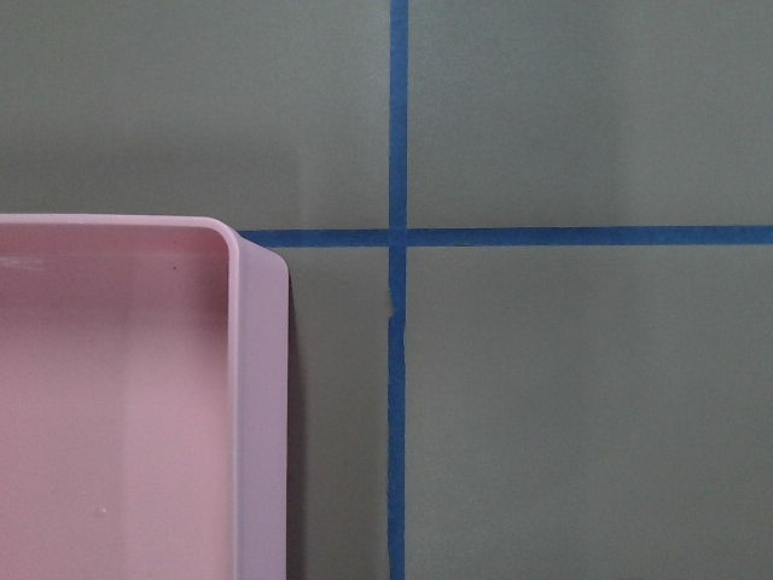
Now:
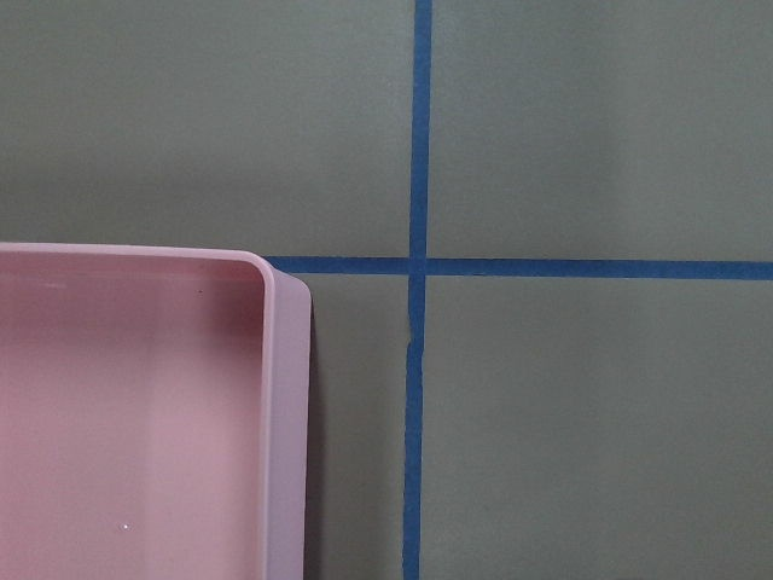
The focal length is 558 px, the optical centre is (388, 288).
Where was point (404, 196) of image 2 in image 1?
[382, 165]
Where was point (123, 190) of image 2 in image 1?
[93, 165]
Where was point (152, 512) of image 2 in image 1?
[131, 496]
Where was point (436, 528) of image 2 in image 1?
[422, 507]
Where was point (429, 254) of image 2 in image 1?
[410, 224]
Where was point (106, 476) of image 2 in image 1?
[83, 460]
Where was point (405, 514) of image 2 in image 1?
[389, 493]
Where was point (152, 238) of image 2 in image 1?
[124, 214]
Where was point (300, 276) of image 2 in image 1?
[277, 249]
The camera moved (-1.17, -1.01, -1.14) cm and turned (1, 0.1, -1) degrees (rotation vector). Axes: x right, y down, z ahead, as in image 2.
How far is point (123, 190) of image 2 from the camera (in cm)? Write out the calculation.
Same point in image 1: (93, 165)
Lens distortion: small
Without the rotation = (93, 165) rotated by (-1, -0.1, 1) degrees = (95, 170)
Disparity in x = 95 - 123 = -28 px
Pixels from centre = 95 - 388 = -293 px
Depth = (focal length · move right - pixels from centre · move ahead) / disparity = (558 · (-1.17) - (-293) · (-1.14)) / (-28) = (-652.86 - 334.02) / (-28) = -986.88 / (-28) = 35.2 cm
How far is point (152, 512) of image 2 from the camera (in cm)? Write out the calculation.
Same point in image 1: (131, 496)
Lens distortion: small
Without the rotation = (131, 496) rotated by (-1, -0.1, 1) degrees = (124, 503)
Disparity in x = 124 - 152 = -28 px
Pixels from centre = 124 - 388 = -264 px
Depth = (focal length · move right - pixels from centre · move ahead) / disparity = (558 · (-1.17) - (-264) · (-1.14)) / (-28) = (-652.86 - 300.96) / (-28) = -953.82 / (-28) = 34.1 cm
